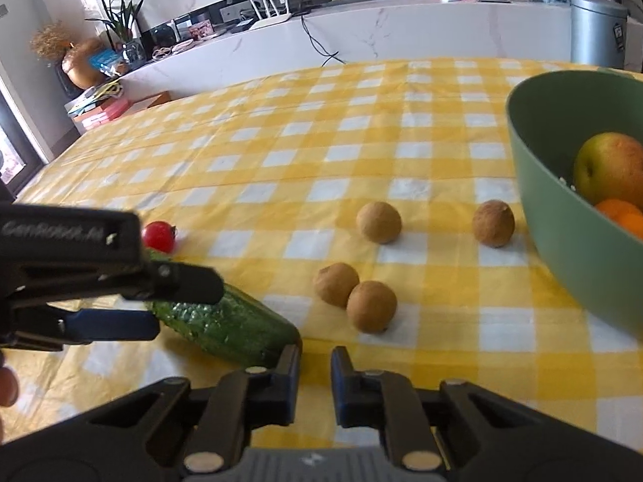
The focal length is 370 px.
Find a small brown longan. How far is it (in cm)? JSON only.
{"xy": [373, 303], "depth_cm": 17.8}
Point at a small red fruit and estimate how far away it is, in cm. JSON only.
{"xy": [158, 236], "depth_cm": 26.9}
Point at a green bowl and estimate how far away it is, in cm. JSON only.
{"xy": [605, 256], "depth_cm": 11.1}
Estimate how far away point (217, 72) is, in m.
1.70
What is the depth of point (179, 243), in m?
0.28
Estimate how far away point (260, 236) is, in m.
0.26
